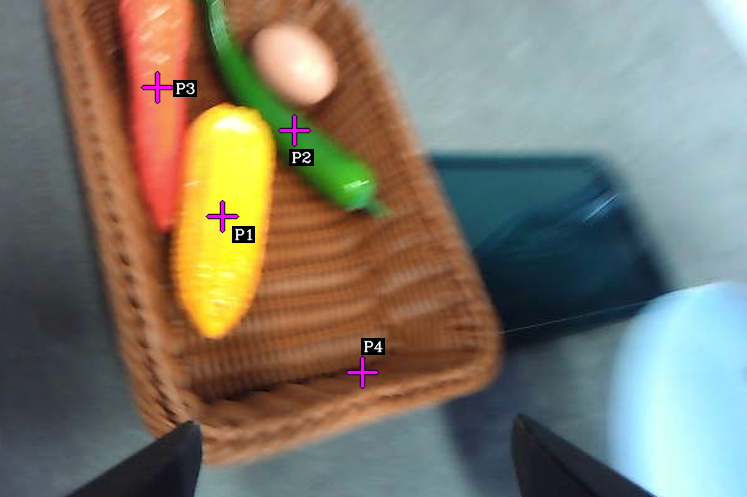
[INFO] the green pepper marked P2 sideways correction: Left by 4.3 cm
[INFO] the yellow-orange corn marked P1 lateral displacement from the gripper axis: Left by 7.2 cm
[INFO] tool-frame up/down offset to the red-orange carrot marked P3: Up by 7.0 cm
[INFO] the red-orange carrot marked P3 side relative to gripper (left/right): Left
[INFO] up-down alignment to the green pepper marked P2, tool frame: Up by 4.5 cm
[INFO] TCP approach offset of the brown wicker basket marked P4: 19.2 cm
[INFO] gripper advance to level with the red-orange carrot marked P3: 22.9 cm
